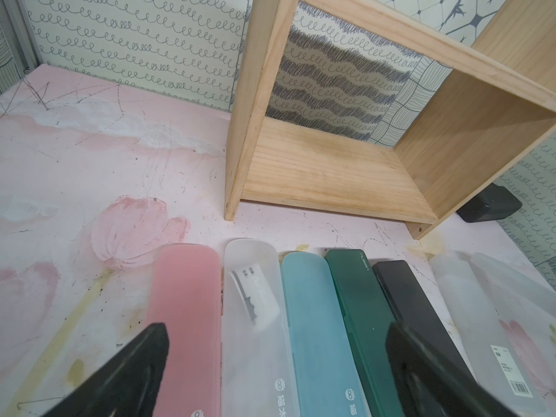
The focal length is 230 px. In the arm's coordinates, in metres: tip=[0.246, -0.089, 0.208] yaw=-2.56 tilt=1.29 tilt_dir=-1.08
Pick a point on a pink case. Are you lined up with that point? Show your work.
Pink case: pixel (185, 325)
Where the gripper would land if lowered vertically: (218, 406)
Error right in the picture ≈ -0.048 m
Error up in the picture ≈ 0.059 m
Picture right, in the arm's axes = (cos(yaw), sin(yaw)) = (cos(-2.56), sin(-2.56)) = (-0.836, -0.549)
Picture up, in the arm's axes = (-sin(yaw), cos(yaw)) = (0.549, -0.836)
Move = error right · picture right + error up · picture up = -0.048 · (-0.836, -0.549) + 0.059 · (0.549, -0.836) = (0.073, -0.023) m
Goal = tip + move = (0.246, -0.089) + (0.073, -0.023) = (0.319, -0.112) m
Length of the move = √(0.073² + (-0.023)²) = 0.077 m
Lined up (within 0.02 m)? 0.077 ≥ 0.02, so no
